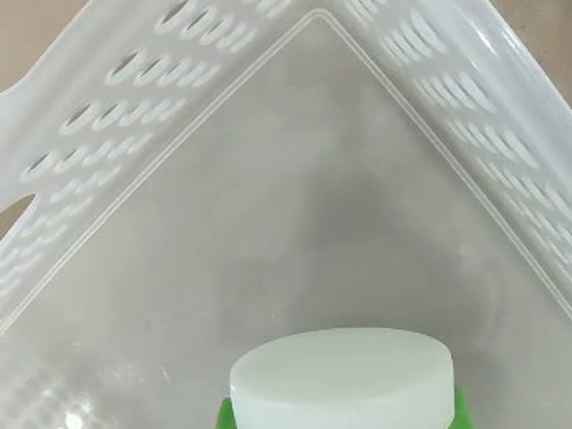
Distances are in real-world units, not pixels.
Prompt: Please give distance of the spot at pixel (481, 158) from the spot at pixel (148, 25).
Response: 0.091 meters

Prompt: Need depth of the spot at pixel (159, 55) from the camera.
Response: 0.099 meters

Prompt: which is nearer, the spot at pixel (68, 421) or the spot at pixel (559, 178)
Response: the spot at pixel (559, 178)

